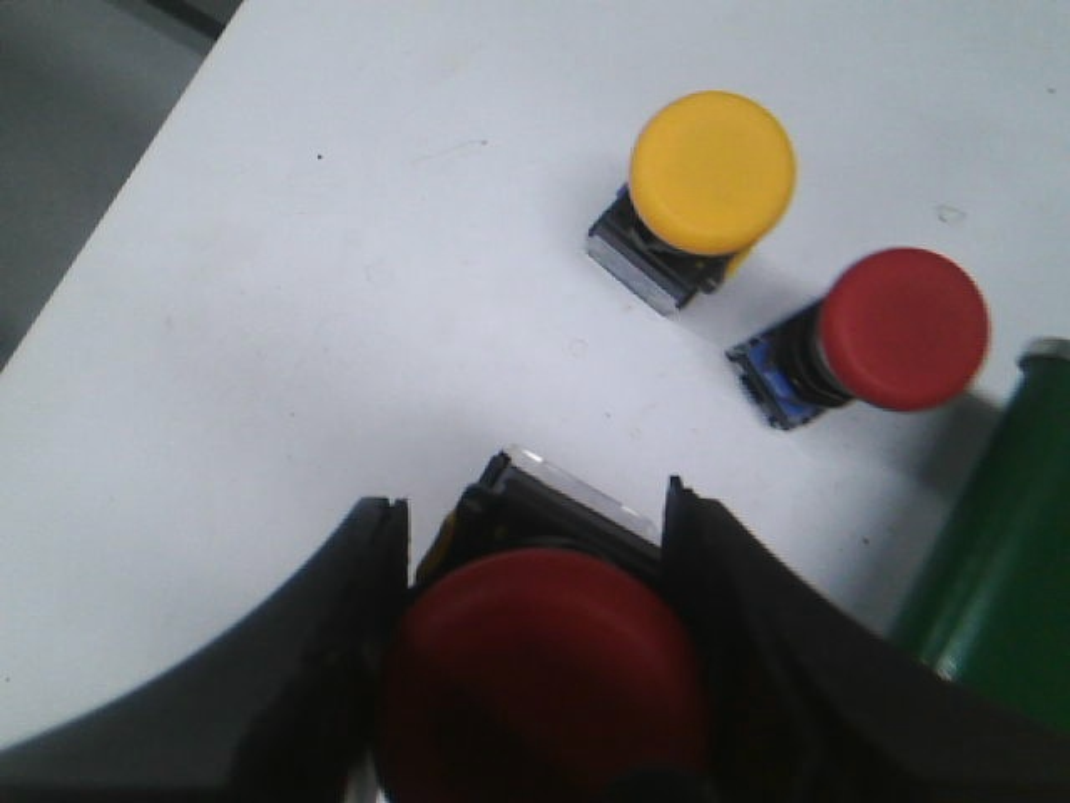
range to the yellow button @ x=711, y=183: 18 centimeters
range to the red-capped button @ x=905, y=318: 18 centimeters
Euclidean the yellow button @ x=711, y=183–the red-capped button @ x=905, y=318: 5 centimeters
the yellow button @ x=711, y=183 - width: 4 centimeters
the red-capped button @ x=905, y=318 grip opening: 4 centimeters
